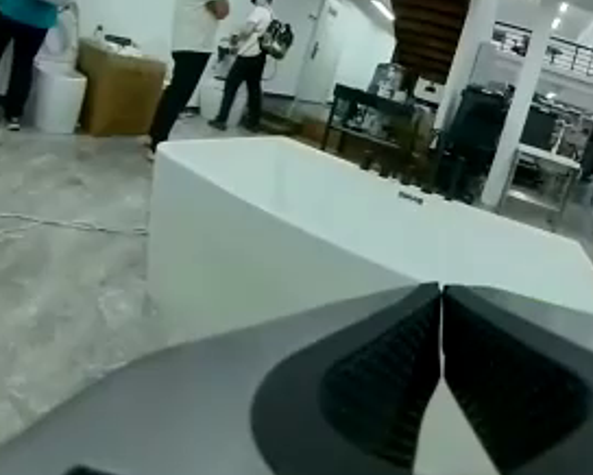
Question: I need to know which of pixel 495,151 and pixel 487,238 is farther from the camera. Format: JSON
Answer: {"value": "pixel 495,151"}

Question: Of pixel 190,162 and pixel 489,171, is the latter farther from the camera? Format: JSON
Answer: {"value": true}

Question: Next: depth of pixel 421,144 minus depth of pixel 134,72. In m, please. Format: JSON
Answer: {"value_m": 1.11}

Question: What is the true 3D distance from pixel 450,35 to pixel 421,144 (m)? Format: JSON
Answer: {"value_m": 2.12}

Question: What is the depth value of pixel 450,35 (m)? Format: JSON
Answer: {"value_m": 4.00}

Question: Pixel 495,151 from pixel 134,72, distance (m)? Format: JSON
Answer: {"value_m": 3.63}

